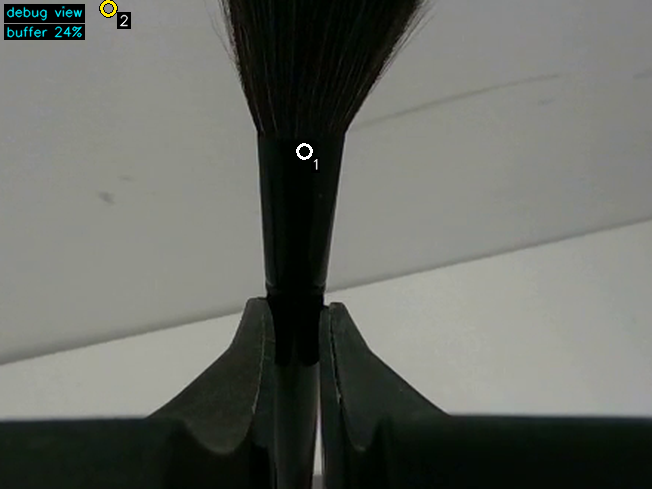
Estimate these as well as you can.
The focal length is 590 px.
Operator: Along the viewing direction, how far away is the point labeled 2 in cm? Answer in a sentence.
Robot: It's 32.1 centimeters away.
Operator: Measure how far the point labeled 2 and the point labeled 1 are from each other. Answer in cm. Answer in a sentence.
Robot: They're about 26.2 centimeters apart.
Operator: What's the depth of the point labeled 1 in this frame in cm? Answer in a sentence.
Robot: It's roughly 11.7 centimeters from the lens.
